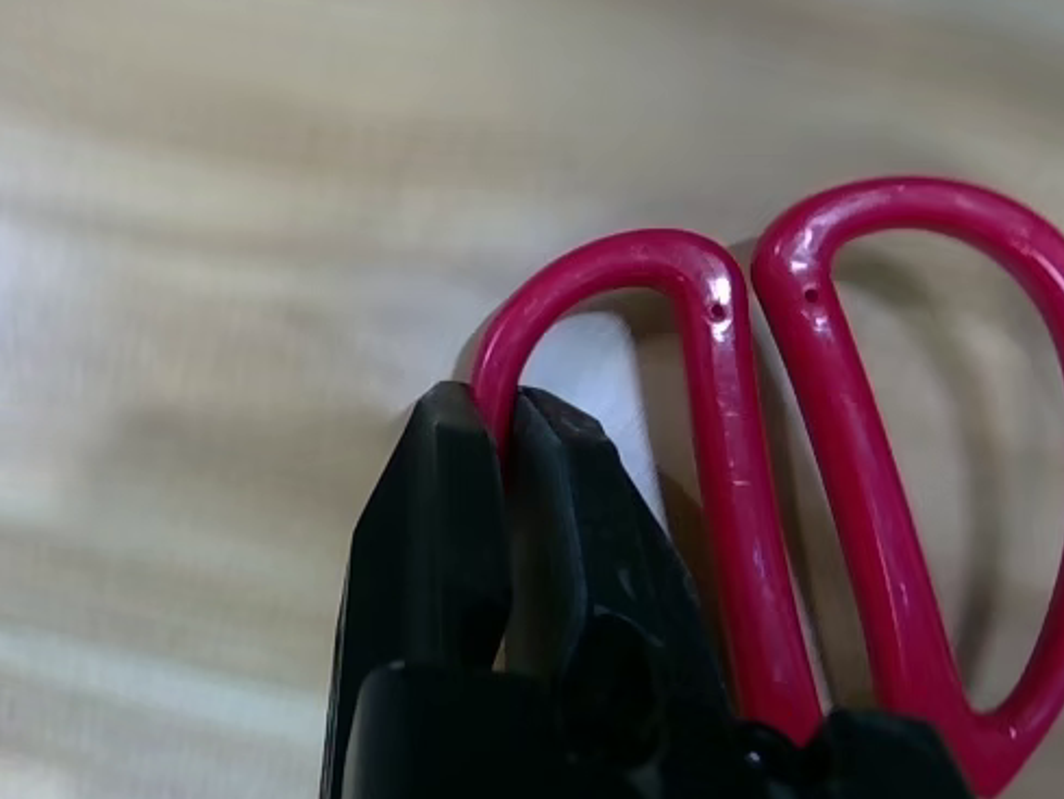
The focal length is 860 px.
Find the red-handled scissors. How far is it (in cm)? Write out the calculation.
Position in the image: (688, 268)
Endpoints: (898, 179), (1058, 712)
Span in the image = sqrt((1058 - 898)^2 + (712 - 179)^2) = 556 px
Physical span: about 7.0 cm
Distance from the camera = focal length * physical span / span in the image = 860 * 7.0 / 556 = 10.8 cm
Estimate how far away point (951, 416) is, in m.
0.128
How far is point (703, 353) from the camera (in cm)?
11.3
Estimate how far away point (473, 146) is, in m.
0.128
